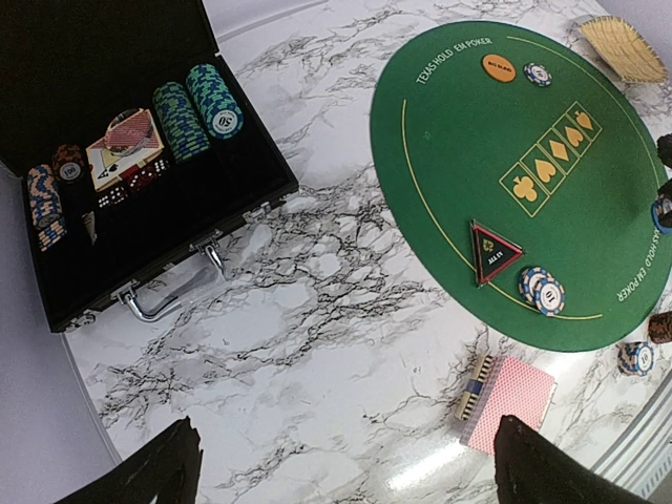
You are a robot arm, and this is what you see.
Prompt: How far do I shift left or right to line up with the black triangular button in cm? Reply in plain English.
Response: Probably 15.5 cm right.

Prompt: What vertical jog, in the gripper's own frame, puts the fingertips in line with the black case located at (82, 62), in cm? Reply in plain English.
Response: It's 16.4 cm up in the gripper's frame.

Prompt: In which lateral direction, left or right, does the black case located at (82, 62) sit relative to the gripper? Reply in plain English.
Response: Confirmed: left.

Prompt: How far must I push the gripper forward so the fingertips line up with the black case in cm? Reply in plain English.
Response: 25.8 cm or so.

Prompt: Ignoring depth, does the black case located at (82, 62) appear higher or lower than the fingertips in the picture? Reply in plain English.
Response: The black case located at (82, 62) is higher in the picture.

